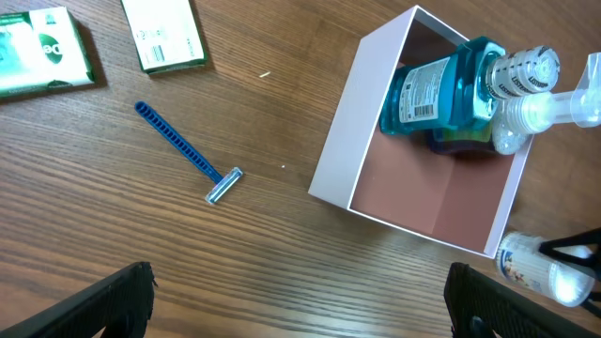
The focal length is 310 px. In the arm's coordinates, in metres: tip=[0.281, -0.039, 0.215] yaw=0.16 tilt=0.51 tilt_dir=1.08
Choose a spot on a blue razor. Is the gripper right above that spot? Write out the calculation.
Blue razor: at (223, 182)
Spot straight below the gripper: (228, 192)
Offset right in the image ≈ -0.004 m
Offset up in the image ≈ 0.010 m
Image right, in the arm's axes = (cos(yaw), sin(yaw)) = (cos(0.16), sin(0.16)) = (0.987, 0.159)
Image up, in the arm's axes = (-sin(yaw), cos(yaw)) = (-0.159, 0.987)
Move = offset right · image right + offset up · image up = -0.004 · (0.987, 0.159) + 0.010 · (-0.159, 0.987) = (-0.006, 0.009) m
Goal = tip + move = (0.281, -0.039) + (-0.006, 0.009) = (0.275, -0.030) m
Distance to move = √((-0.006)² + 0.009²) = 0.011 m
Lined up (within 0.02 m)? 0.011 < 0.02, so yes
